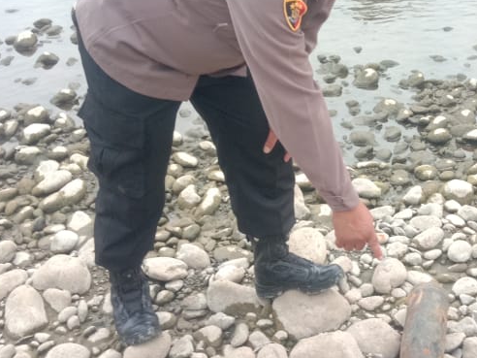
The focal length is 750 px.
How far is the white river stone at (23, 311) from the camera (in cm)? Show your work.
Edge pixels: (23, 284), (23, 338)
True size ≈ 23.9 cm
Apparent size = 338 − 284 = 54 px
Distance = focal length × true size / apparent size = 750 × 23.9 / 54 = 331.9 cm
